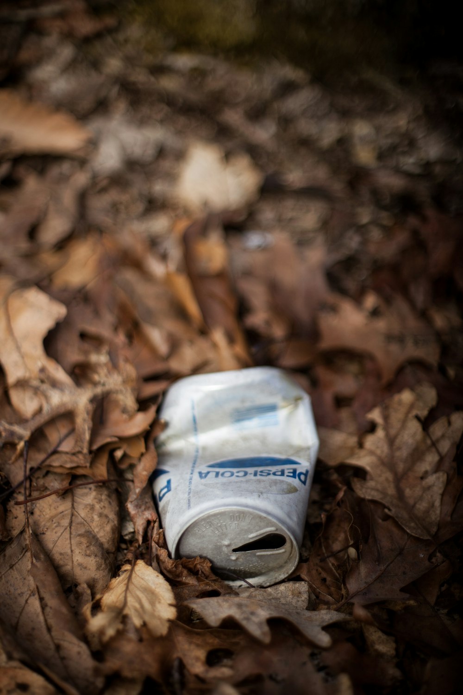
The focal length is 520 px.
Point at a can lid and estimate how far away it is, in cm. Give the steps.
Location: (241, 546)
Endpoints: (183, 532), (297, 560)
Apparent size = √((297 − 183)² + (560 − 532)²) = 117 px
Physical size ≈ 5.1 cm
Depth = focal length × physical size ÷ apparent size = 520 × 5.1 ÷ 117 = 22.7 cm
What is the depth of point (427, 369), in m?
0.302
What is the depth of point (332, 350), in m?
0.322
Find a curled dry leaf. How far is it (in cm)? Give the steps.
Location: (265, 611)
Endpoints: (186, 603), (343, 619)
Apparent size = √((343 − 186)² + (619 − 603)²) = 158 px
Physical size ≈ 6.2 cm
Depth = focal length × physical size ÷ apparent size = 520 × 6.2 ÷ 158 = 20.4 cm
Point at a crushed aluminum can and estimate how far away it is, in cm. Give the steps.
Location: (236, 471)
Endpoints: (234, 371), (236, 584)
Apparent size = √((236 − 234)² + (584 − 371)²) = 213 px
Physical size ≈ 10.0 cm
Depth = focal length × physical size ÷ apparent size = 520 × 10.0 ÷ 213 = 24.4 cm
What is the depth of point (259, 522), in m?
0.222
